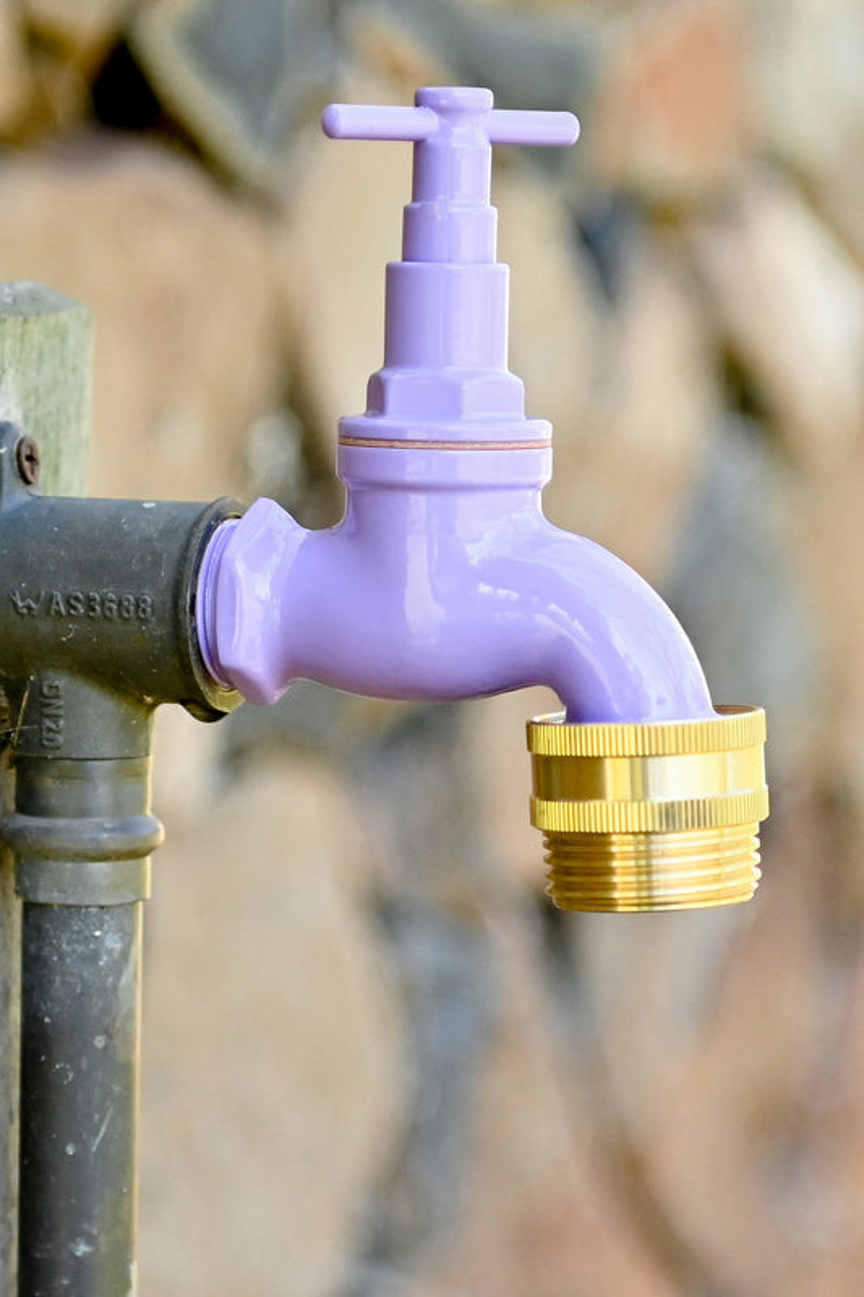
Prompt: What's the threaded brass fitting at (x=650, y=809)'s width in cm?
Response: 3.7cm

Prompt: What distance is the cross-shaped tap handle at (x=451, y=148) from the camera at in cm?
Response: 48.3cm

